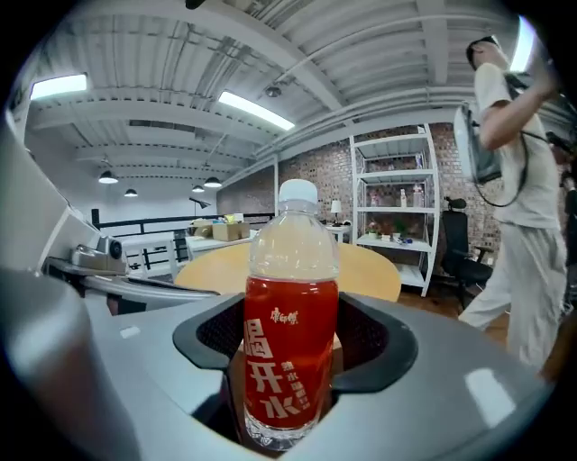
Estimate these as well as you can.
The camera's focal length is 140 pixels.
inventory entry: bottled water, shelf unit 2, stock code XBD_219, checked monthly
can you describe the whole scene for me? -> a clear plastic bottle with a red label and white cap stands upright between the dark jaws of a gripper, with a round wooden table behind it. the room has a white beamed ceiling with bright lights, a brick wall and a white shelving unit. on the right, a person in light clothes with a backpack is walking by.
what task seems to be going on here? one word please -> grasping
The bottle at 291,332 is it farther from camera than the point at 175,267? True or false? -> false
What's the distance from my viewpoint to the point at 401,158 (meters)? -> approx. 1.60 m
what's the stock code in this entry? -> XBD_219
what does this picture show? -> a wide-angle view of a red-labelled bottle held up close in a workshop-like room, with a person off to the right.
